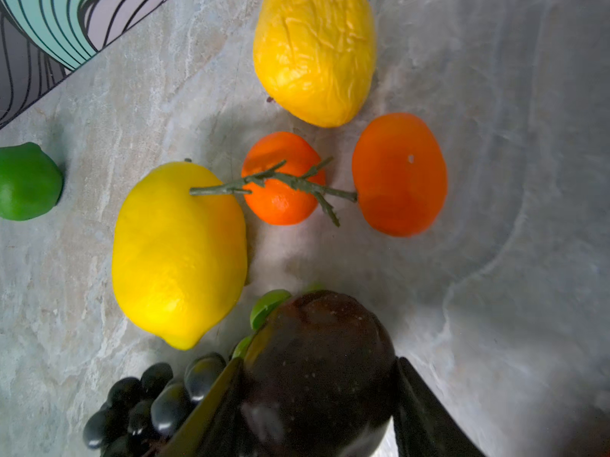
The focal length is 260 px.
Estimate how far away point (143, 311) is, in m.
0.120
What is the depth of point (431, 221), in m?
0.094
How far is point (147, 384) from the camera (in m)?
0.156
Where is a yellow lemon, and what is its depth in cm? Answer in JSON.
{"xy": [313, 37], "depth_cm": 9.0}
